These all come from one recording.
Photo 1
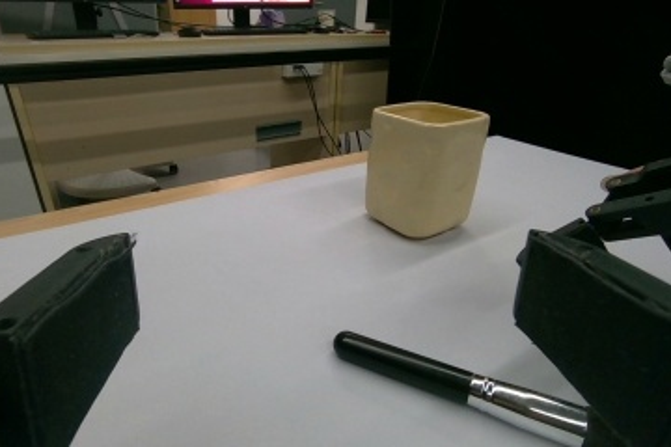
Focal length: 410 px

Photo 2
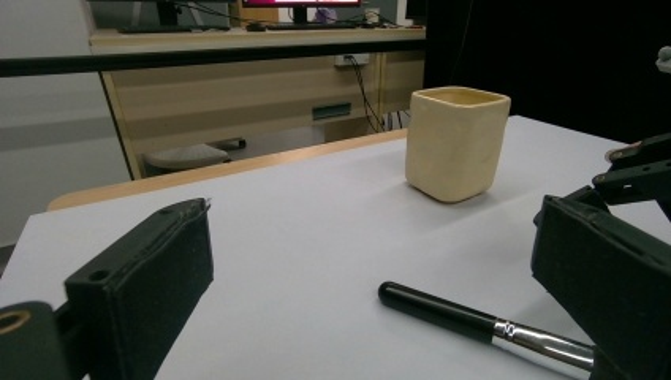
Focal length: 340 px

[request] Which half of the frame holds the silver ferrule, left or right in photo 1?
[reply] Right
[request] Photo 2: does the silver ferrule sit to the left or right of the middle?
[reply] Right
